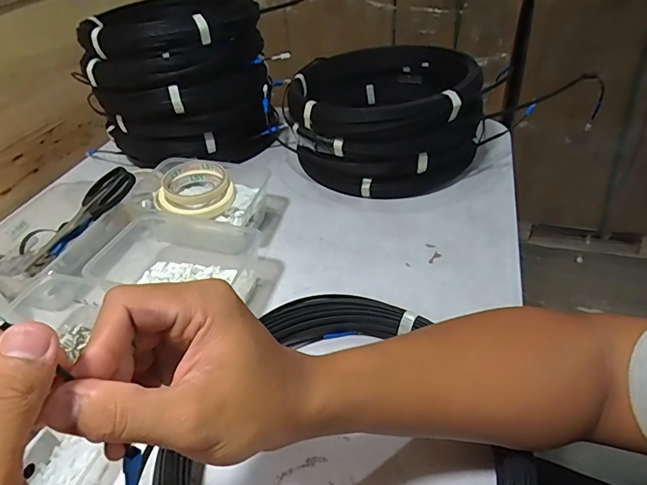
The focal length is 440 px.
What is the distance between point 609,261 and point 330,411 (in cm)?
158.7

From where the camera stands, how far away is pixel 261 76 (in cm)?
70.9

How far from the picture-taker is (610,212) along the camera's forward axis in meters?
1.440

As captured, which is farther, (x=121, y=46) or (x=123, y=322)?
(x=121, y=46)

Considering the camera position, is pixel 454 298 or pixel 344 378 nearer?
pixel 344 378

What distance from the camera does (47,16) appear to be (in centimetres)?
82.9

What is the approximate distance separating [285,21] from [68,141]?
0.766m

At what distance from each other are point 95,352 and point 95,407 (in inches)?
0.92

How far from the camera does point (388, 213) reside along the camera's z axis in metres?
0.619

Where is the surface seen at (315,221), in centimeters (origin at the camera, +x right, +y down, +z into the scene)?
(-1.2, -3.0, 62.0)

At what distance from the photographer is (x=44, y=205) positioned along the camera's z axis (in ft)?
1.982

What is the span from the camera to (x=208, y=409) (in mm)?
190

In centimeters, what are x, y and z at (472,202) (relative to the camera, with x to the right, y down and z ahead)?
(20.9, -5.6, 61.4)

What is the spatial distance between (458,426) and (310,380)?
0.378ft

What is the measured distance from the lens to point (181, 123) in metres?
0.657

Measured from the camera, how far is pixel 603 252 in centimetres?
152.3

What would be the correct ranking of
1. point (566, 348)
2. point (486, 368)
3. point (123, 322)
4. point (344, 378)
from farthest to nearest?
point (566, 348) → point (486, 368) → point (344, 378) → point (123, 322)

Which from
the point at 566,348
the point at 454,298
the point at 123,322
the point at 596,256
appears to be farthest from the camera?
the point at 596,256

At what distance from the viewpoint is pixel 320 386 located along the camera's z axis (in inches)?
9.29

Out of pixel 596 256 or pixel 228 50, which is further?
pixel 596 256

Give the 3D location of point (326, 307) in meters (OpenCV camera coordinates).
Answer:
(0.003, 0.065, 0.442)

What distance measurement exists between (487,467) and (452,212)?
13.47 inches

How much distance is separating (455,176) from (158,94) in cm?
44.7
